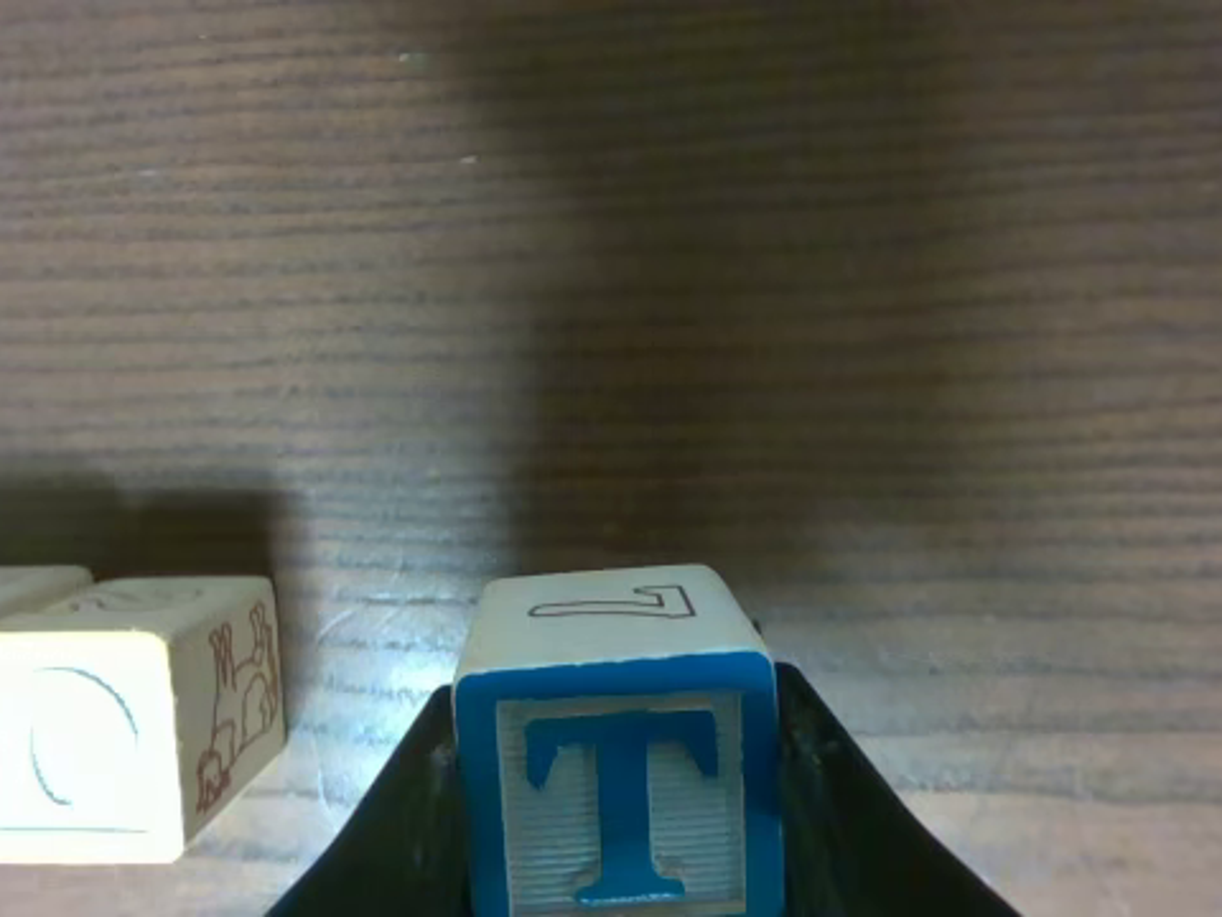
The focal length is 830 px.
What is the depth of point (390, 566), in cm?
13.0
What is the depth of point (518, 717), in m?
0.077
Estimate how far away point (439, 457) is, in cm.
12.8
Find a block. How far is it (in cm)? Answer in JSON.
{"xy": [617, 696], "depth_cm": 7.8}
